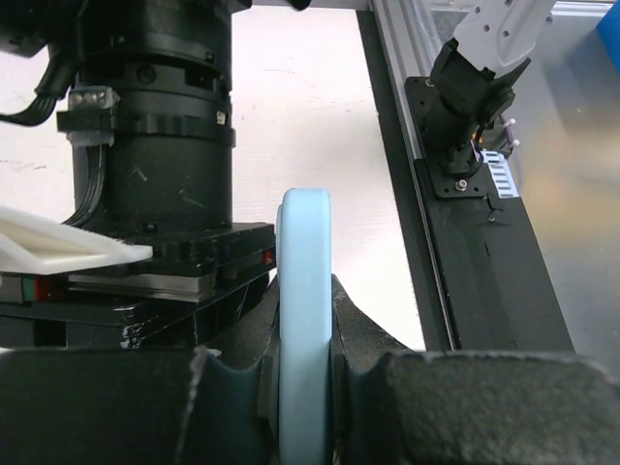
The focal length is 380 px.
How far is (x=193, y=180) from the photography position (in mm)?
125

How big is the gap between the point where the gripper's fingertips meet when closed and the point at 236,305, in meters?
0.038

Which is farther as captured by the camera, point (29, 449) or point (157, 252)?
point (157, 252)

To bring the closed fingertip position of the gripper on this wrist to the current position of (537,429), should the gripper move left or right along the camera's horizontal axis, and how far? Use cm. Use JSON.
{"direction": "right", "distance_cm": 2.0}

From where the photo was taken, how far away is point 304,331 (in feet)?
0.285

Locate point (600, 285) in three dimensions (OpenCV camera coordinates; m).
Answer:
(0.345, 0.056, 0.451)

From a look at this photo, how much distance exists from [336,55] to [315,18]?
82mm

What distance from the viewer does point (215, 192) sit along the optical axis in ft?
0.439

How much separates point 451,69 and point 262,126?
232 millimetres

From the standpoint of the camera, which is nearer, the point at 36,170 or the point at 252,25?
the point at 36,170

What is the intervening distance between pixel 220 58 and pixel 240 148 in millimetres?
345

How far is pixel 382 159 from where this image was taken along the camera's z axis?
1.605 feet

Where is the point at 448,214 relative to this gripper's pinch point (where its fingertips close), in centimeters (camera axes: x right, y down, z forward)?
(16.7, -4.6, 31.2)

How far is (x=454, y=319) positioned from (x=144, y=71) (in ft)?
1.261

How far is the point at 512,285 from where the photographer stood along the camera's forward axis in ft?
1.421

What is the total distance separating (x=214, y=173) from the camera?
13.3 centimetres

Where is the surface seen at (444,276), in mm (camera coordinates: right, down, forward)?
(149, 43, 430)

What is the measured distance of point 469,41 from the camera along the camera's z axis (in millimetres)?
368

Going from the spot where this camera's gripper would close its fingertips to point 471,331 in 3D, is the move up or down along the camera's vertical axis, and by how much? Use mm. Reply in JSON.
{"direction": "down", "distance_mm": 83}

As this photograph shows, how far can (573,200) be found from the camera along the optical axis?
0.499m

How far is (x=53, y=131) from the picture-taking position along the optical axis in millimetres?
447

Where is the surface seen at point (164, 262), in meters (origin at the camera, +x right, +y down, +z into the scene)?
(-0.040, 0.006, 0.102)

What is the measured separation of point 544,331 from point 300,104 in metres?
0.404

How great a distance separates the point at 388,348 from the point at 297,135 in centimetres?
44.0

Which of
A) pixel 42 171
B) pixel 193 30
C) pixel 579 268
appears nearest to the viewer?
pixel 193 30

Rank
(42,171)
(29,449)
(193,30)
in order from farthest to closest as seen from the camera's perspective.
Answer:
(42,171)
(193,30)
(29,449)
